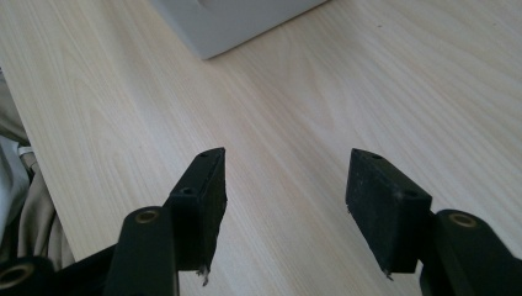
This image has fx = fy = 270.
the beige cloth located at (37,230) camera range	0.323m
